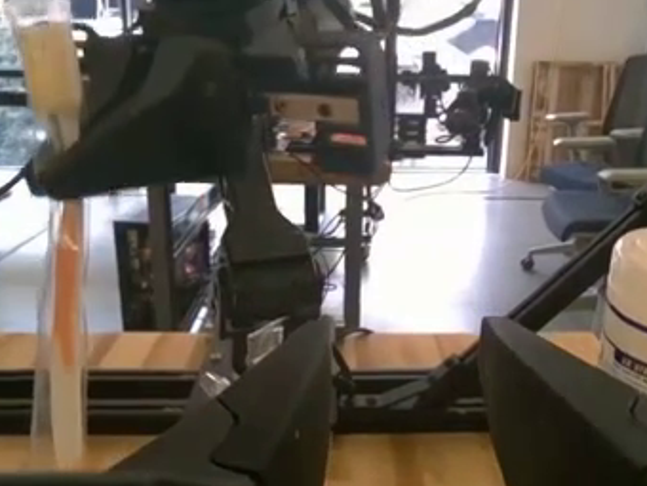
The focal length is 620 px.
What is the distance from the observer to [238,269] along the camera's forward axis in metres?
0.480

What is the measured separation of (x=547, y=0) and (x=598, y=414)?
4.724 m

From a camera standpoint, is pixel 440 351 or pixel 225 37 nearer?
pixel 225 37

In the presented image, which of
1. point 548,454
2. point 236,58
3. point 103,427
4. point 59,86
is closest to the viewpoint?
point 548,454

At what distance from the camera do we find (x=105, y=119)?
0.230 m

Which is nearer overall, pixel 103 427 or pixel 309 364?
pixel 309 364

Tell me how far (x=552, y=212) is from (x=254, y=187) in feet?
7.149

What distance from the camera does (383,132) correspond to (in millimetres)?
251

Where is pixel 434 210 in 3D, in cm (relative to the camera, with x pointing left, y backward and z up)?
(-77.6, -424.1, 22.6)

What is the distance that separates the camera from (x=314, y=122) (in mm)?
259

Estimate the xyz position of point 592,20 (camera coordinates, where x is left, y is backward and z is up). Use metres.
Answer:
(-1.909, -4.210, 1.578)

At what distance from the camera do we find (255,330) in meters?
0.493

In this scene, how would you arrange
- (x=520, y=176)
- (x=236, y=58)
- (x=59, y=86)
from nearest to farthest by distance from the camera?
1. (x=59, y=86)
2. (x=236, y=58)
3. (x=520, y=176)

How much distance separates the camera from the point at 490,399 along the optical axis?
0.099m

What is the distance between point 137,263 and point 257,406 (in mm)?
2365

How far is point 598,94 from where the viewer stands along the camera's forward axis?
4.344m

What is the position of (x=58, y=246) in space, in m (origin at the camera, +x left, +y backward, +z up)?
(0.095, -0.225, -0.001)

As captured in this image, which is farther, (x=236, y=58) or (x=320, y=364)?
(x=236, y=58)

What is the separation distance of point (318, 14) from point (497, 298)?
2.675 m

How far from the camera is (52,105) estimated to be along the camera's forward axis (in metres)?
0.214

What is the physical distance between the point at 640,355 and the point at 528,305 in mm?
191

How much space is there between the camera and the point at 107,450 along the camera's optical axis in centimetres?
50.7

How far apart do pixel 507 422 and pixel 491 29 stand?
15.082 feet
